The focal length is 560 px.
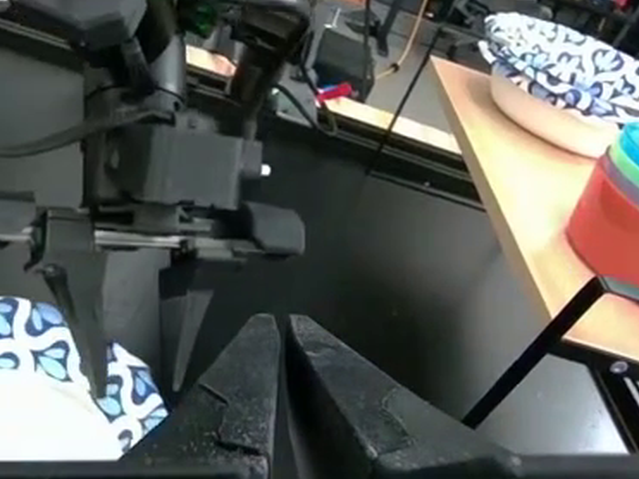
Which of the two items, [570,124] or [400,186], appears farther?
[400,186]

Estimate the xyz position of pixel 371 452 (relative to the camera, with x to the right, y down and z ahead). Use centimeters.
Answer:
(0.6, 2.4, 6.3)

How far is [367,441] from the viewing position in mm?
64

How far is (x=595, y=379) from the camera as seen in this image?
528 mm

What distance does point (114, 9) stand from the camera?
0.206 m

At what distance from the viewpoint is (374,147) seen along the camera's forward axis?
70.6 centimetres

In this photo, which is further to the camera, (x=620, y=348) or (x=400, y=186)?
(x=400, y=186)

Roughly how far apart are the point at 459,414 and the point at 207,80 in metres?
0.492

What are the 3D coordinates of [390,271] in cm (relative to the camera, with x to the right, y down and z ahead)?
(6.3, 3.0, 53.6)

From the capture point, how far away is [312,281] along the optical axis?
48.0 cm

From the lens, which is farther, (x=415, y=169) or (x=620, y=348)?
(x=415, y=169)

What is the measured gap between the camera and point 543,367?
0.512m

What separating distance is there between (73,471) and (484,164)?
1.311ft

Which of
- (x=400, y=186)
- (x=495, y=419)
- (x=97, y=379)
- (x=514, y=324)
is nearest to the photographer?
(x=97, y=379)

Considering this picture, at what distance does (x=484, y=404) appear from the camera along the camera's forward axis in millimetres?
293

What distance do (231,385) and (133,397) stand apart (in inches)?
9.09

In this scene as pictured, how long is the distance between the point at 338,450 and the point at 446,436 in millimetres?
15

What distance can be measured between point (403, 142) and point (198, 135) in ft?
1.765

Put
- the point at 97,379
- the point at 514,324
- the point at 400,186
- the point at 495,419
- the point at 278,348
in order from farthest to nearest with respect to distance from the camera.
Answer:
1. the point at 400,186
2. the point at 514,324
3. the point at 495,419
4. the point at 97,379
5. the point at 278,348

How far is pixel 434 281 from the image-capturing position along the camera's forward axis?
1.811ft

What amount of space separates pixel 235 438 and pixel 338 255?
1.524 feet

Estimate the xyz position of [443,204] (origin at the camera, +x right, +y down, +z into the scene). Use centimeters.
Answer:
(14.3, -4.1, 69.1)

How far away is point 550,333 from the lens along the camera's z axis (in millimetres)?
265
